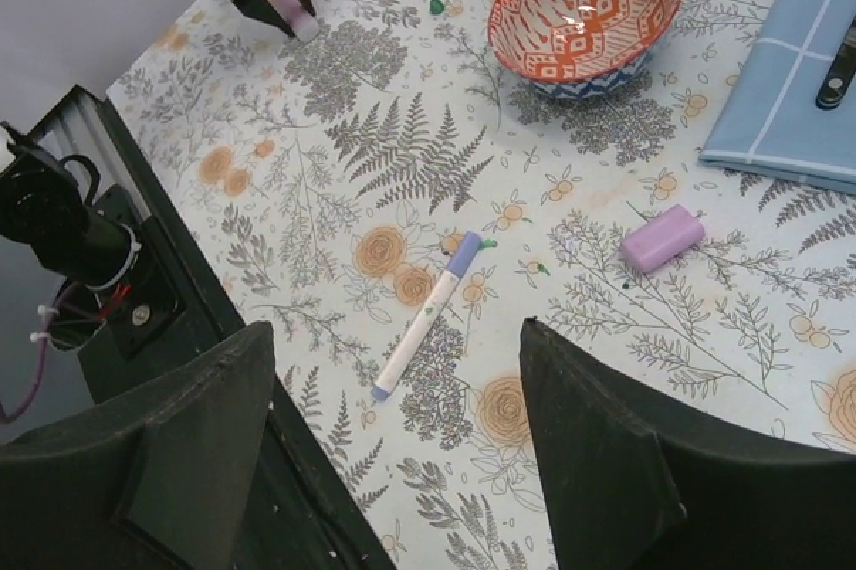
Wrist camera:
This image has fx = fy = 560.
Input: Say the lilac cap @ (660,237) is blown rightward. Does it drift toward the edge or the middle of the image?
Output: the edge
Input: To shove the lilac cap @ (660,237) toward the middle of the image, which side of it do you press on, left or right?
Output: right
